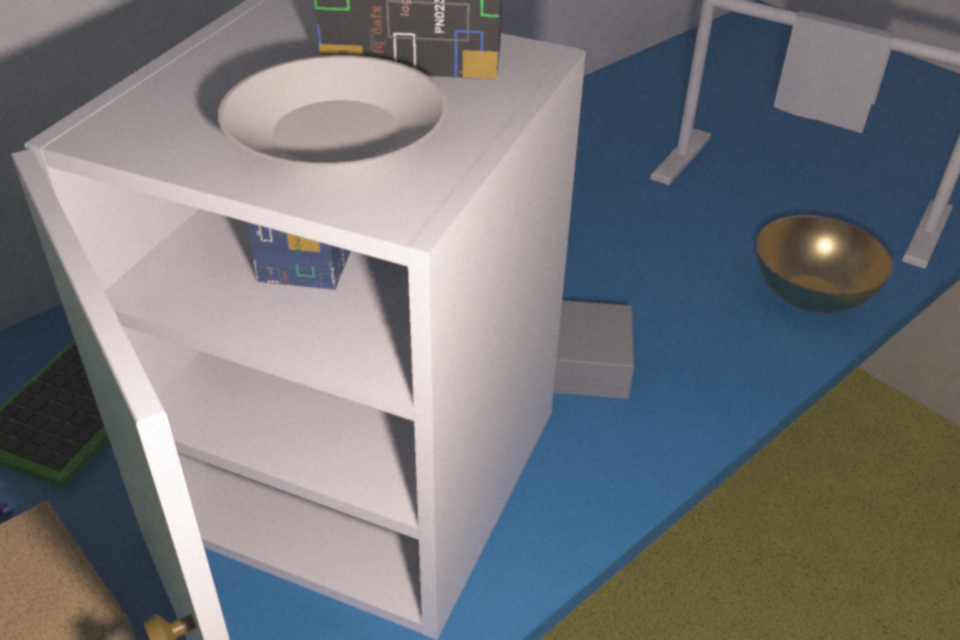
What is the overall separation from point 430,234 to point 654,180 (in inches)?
35.15

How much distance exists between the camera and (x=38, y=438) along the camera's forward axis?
0.987 metres

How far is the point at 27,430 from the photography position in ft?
3.264

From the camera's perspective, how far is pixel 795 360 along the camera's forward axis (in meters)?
1.122

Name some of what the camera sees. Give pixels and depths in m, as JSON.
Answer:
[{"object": "plate", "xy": [332, 111], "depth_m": 0.686}]

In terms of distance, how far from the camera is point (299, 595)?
871 millimetres

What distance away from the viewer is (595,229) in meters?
1.316

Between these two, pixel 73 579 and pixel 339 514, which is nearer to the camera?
pixel 73 579

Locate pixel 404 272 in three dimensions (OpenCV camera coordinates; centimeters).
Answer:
(-6.1, -3.8, 77.2)

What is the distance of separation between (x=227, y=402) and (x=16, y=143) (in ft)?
1.406

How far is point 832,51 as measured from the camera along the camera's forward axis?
1.235 metres

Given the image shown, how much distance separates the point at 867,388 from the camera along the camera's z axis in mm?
2096

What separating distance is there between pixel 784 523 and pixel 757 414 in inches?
33.65

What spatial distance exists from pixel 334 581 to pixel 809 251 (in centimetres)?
75.2

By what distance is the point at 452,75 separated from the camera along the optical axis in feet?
2.416

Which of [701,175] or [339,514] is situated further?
[701,175]

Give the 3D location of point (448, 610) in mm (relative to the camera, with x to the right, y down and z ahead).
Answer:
(-28, 257, 851)

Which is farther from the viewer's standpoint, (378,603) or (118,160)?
(378,603)
